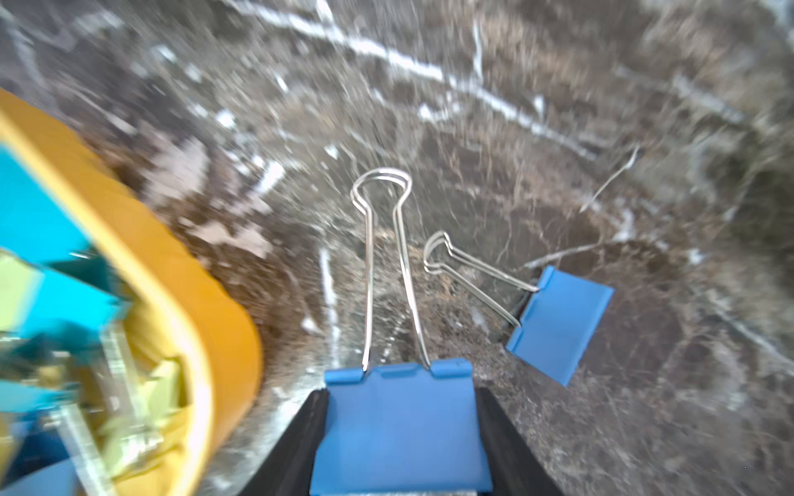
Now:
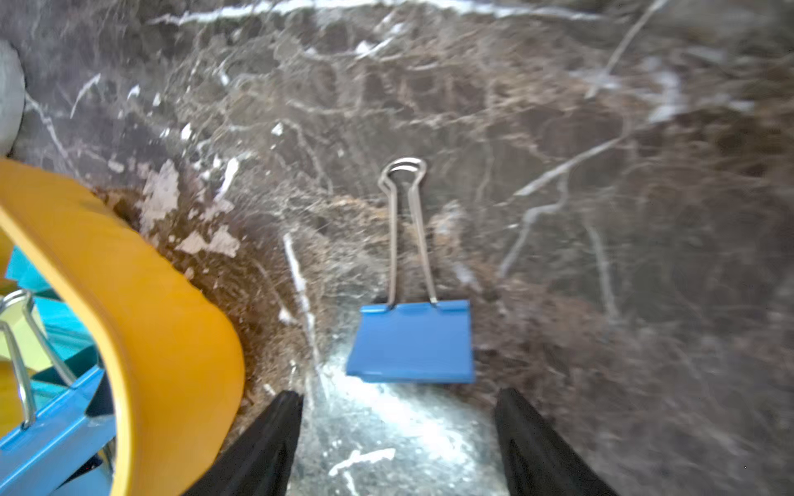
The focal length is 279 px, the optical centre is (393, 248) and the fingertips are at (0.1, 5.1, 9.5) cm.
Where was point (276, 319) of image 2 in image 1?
[299, 326]
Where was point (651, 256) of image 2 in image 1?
[602, 330]
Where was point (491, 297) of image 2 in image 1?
[495, 339]
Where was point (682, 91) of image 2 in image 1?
[634, 225]
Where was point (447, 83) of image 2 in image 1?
[488, 166]
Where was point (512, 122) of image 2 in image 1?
[530, 212]
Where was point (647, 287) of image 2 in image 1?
[596, 350]
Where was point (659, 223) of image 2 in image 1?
[610, 309]
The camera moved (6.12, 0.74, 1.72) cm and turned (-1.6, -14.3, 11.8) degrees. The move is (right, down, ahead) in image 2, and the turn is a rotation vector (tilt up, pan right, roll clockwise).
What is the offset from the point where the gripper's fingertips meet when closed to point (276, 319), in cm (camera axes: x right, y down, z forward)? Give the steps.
In image 1: (299, 326)
Lens distortion: small
With the camera's turn undone = (299, 326) rotated by (1.6, 14.3, -11.8) degrees = (388, 324)
Disparity in x = 388 - 276 = 112 px
Pixels from centre = 388 - 393 = -5 px
Depth = (focal length * move right - pixels from centre * move ahead) / disparity = (279 * 6.12 - (-5) * 1.72) / 112 = (1707.48 - (-8.6)) / 112 = 1716.08 / 112 = 15.3 cm
Right of the camera: about -6.5 cm
Down from the camera: about 3.7 cm
Offset = (right, down, depth) - fingertips = (-6.5, 3.7, 15.3) - (0.1, 5.1, 9.5) = (-6.6, -1.4, 5.8) cm
Is that point where the fingertips would close? no
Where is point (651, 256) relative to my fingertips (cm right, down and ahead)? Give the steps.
In image 1: (602, 330)
Lens distortion: small
With the camera's turn undone = (602, 330) rotated by (1.6, 14.3, -11.8) degrees = (754, 279)
Disparity in x = 754 - 651 = 103 px
Pixels from centre = 754 - 393 = 361 px
Depth = (focal length * move right - pixels from centre * move ahead) / disparity = (279 * 6.12 - 361 * 1.72) / 103 = (1707.48 - 620.92) / 103 = 1086.56 / 103 = 10.5 cm
Right of the camera = (x - centre x) * depth / focal length = (651 - 393) * 10.5 / 279 = 9.7 cm
Down from the camera = (y - centre y) * depth / focal length = (256 - 248) * 10.5 / 279 = 0.3 cm
Offset = (right, down, depth) - fingertips = (9.7, 0.3, 10.5) - (0.1, 5.1, 9.5) = (9.6, -4.8, 1.0) cm
Is that point where the fingertips would close? no
